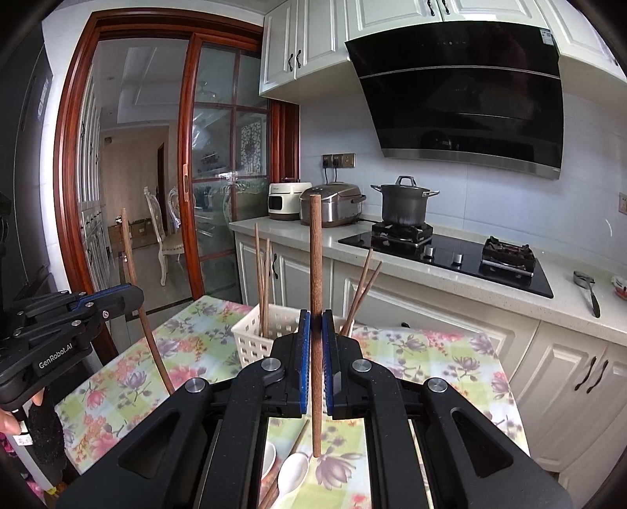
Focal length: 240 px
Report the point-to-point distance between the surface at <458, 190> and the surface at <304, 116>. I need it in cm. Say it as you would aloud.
one hundred nineteen centimetres

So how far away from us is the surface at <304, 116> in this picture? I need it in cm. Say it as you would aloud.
one hundred fifty-five centimetres

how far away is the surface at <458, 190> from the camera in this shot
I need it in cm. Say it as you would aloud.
one hundred centimetres

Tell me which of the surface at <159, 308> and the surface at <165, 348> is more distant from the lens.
the surface at <159, 308>

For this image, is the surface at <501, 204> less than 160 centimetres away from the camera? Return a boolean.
true

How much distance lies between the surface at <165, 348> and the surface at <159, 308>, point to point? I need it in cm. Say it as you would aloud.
one hundred eighty-nine centimetres

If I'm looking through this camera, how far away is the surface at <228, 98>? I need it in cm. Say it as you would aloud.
one hundred twenty-nine centimetres

